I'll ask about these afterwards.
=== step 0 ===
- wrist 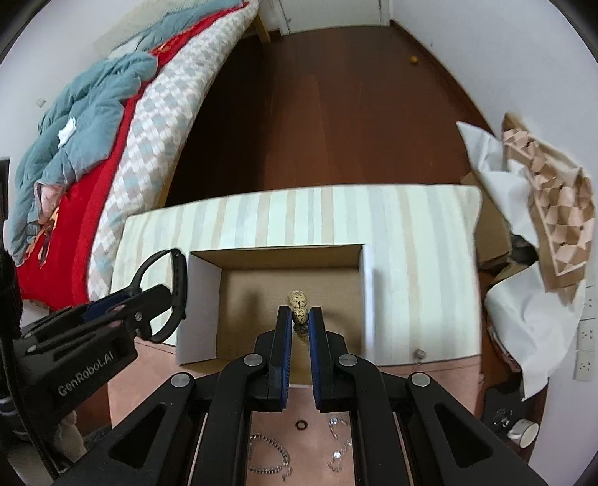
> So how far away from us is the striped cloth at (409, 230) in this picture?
10.1 inches.
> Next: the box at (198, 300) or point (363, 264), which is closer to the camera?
Point (363, 264).
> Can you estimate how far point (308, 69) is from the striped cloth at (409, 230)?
52.7 inches.
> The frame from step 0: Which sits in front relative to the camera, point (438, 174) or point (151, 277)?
Point (151, 277).
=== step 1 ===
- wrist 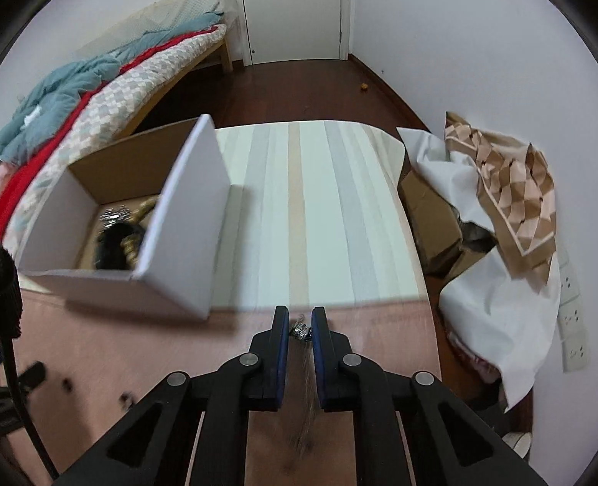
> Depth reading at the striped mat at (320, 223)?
6.8 inches.
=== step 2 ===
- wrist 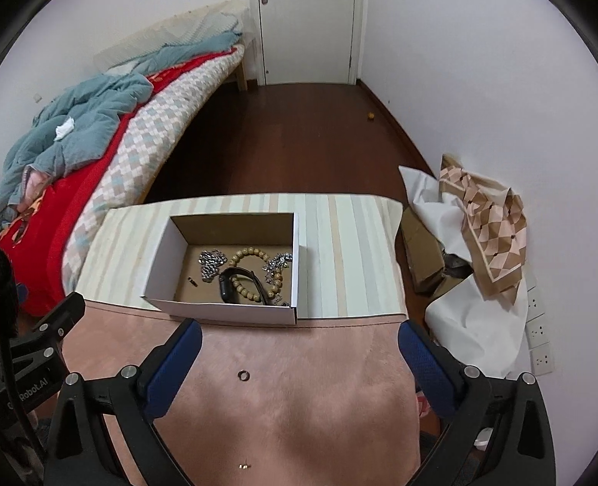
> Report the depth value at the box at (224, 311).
9.4 inches.
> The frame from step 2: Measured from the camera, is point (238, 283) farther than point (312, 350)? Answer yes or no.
Yes.
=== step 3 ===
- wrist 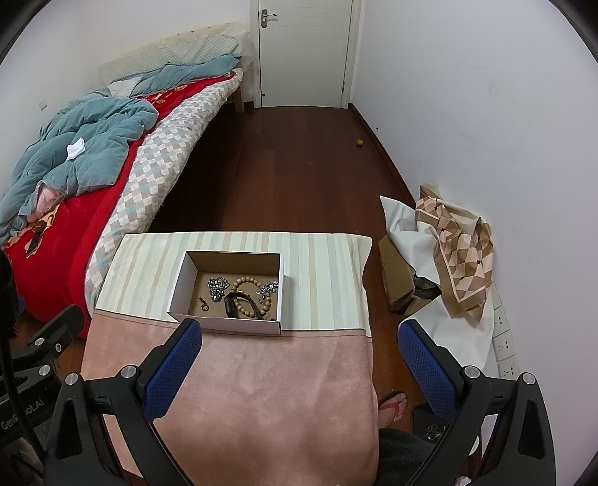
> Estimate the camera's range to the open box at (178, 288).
14.0 inches.
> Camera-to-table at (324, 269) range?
18.1 inches.
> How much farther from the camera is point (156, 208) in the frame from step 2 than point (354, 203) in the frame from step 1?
8.4 inches.
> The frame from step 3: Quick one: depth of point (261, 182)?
51.6 inches.
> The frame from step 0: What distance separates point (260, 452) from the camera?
7.9 inches.
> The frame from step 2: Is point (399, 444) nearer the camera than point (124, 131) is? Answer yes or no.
Yes.
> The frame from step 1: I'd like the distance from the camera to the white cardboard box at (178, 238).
4.1 inches.
